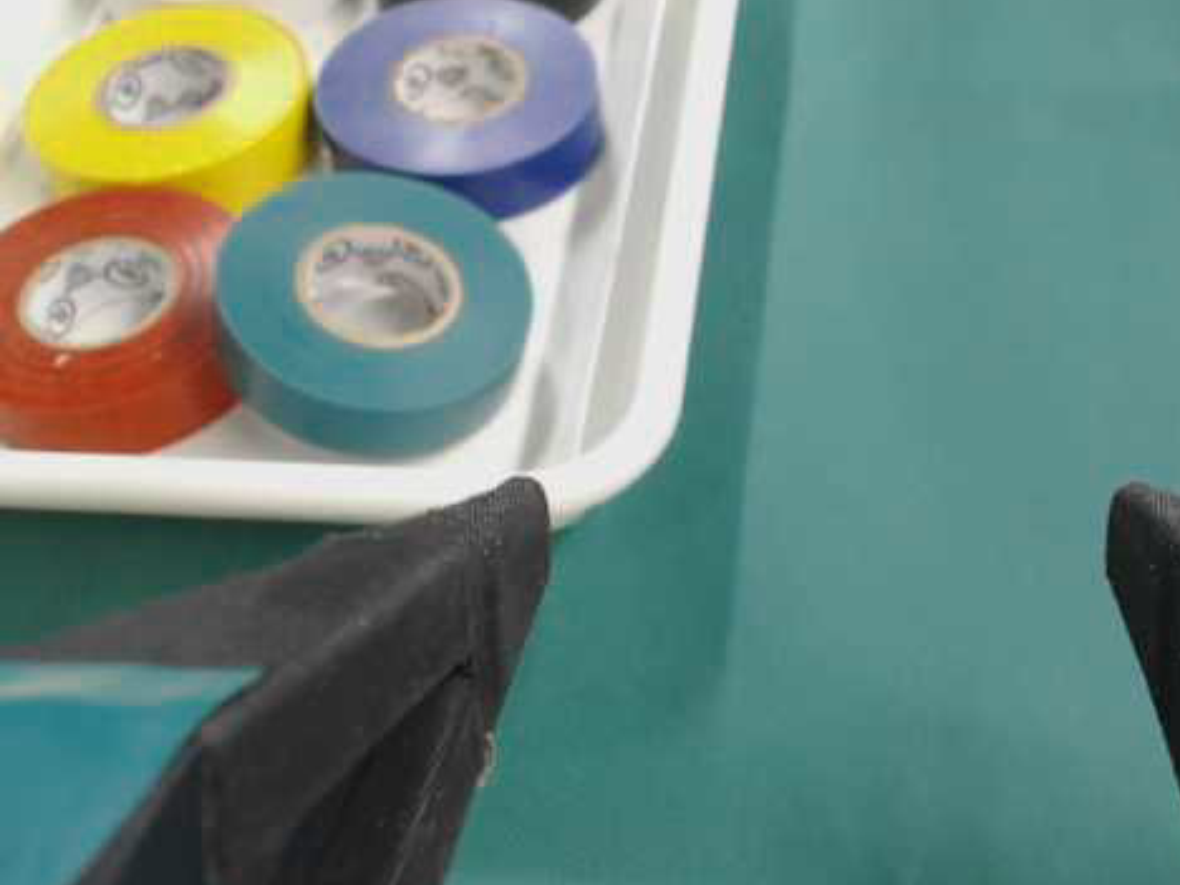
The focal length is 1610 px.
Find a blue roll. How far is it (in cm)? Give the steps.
Pixel: (467, 97)
Endpoints: (334, 54), (601, 136)
Size in pixels = sqrt((601 - 334)**2 + (136 - 54)**2) = 279 px
True size ~ 7.5 cm
Depth = focal length * true size / size in pixels = 1610 * 7.5 / 279 = 43.3 cm
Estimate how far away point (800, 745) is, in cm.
32.5
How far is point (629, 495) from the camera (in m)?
0.366
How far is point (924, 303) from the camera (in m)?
0.407
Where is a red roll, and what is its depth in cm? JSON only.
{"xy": [109, 361], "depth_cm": 36.5}
